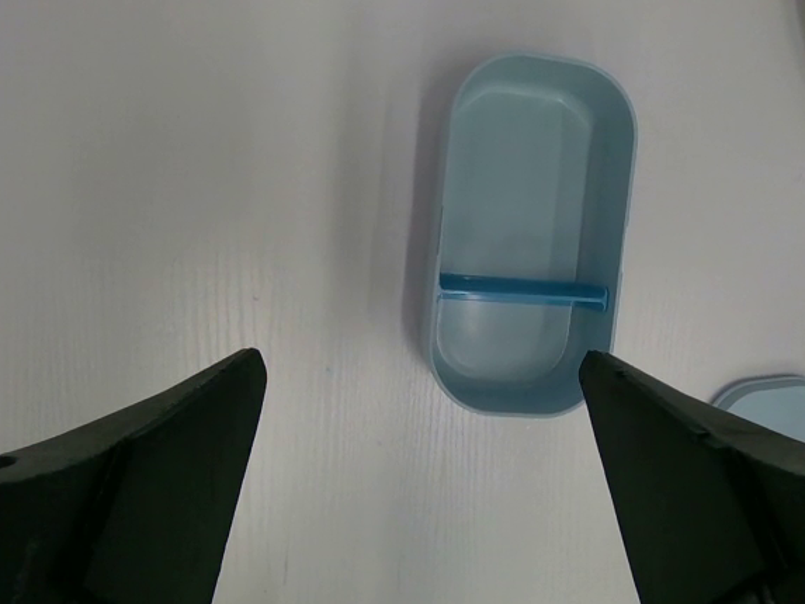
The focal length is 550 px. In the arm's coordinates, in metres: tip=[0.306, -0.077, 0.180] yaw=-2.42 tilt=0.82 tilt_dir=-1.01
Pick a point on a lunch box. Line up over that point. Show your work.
Lunch box: pixel (523, 149)
Spot straight below the gripper: (380, 311)
Error right in the image ≈ 0.082 m
Error up in the image ≈ 0.095 m
Image right, in the arm's axes = (cos(yaw), sin(yaw)) = (cos(-2.42), sin(-2.42)) = (-0.751, -0.661)
Image up, in the arm's axes = (-sin(yaw), cos(yaw)) = (0.661, -0.751)
Move = error right × image right + error up × image up = 0.082 × (-0.751, -0.661) + 0.095 × (0.661, -0.751) = (0.001, -0.126) m
New position = tip + move = (0.306, -0.077) + (0.001, -0.126) = (0.307, -0.203) m
Distance to move = √(0.001² + (-0.126)²) = 0.126 m
Lined up to begin with (within 0.02 m)? 0.126 ≥ 0.02, so no
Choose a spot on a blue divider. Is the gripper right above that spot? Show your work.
Blue divider: pixel (523, 288)
Spot straight below the gripper: (380, 311)
Error right in the image ≈ 0.082 m
Error up in the image ≈ 0.014 m
Image right, in the arm's axes = (cos(yaw), sin(yaw)) = (cos(-2.42), sin(-2.42)) = (-0.751, -0.661)
Image up, in the arm's axes = (-sin(yaw), cos(yaw)) = (0.661, -0.751)
Move = error right × image right + error up × image up = 0.082 × (-0.751, -0.661) + 0.014 × (0.661, -0.751) = (-0.052, -0.065) m
New position = tip + move = (0.306, -0.077) + (-0.052, -0.065) = (0.254, -0.142) m
Distance to move = √((-0.052)² + (-0.065)²) = 0.083 m
Lined up (within 0.02 m)? 0.083 ≥ 0.02, so no
